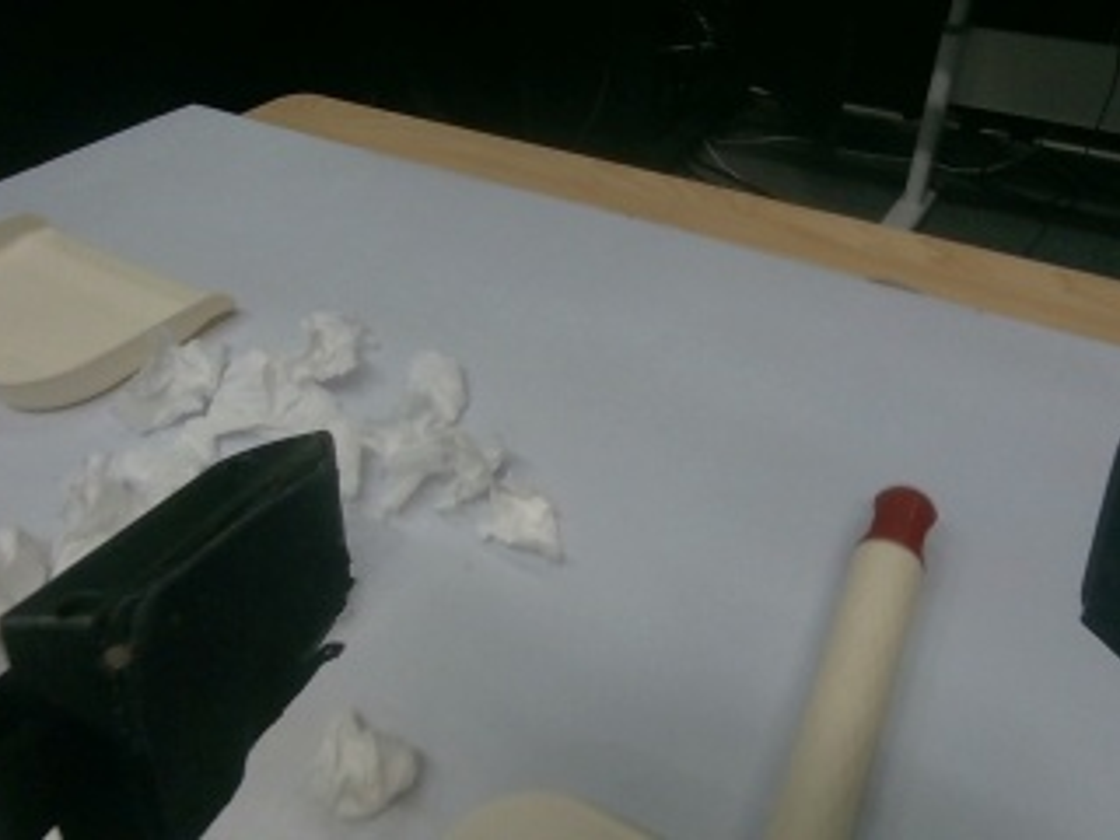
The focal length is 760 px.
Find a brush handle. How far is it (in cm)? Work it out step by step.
Position in the image: (820, 799)
Opposite edges: (822, 658), (889, 678)
Size in pixels = sqrt((889 - 822)^2 + (678 - 658)^2) = 70 px
True size ≈ 2.0 cm
Distance from the camera = focal length * true size / size in pixels = 760 * 2.0 / 70 = 21.7 cm
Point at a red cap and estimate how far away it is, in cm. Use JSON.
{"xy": [901, 523], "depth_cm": 25.2}
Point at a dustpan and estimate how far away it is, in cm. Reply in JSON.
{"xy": [33, 320], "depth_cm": 38.2}
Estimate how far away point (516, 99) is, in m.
1.56
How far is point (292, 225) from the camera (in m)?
0.45
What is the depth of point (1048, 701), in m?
0.23
